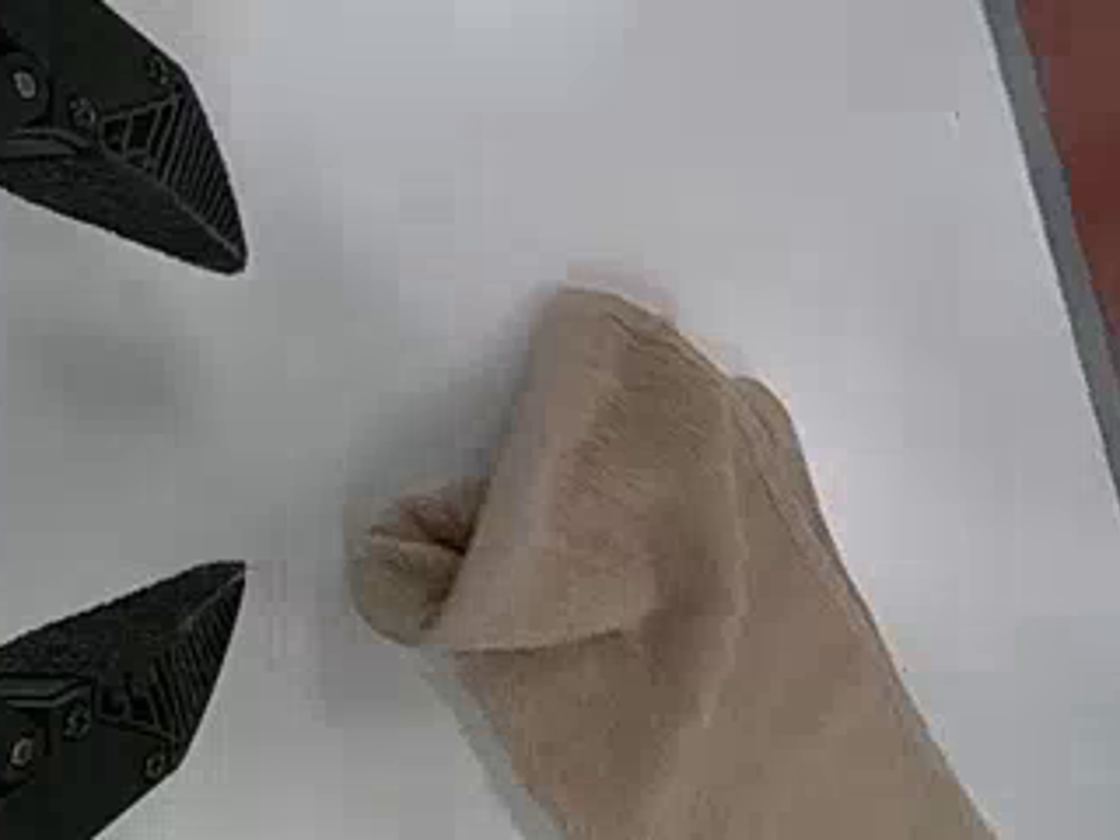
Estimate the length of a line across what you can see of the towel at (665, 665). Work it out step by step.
Physical span ~ 16.7 cm
Endpoints: (529, 791), (820, 523)
Span in pixels = sqrt((820 - 529)**2 + (791 - 523)**2) = 396 px
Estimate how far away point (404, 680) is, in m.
0.279
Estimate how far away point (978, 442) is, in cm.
40.3
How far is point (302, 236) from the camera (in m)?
0.247
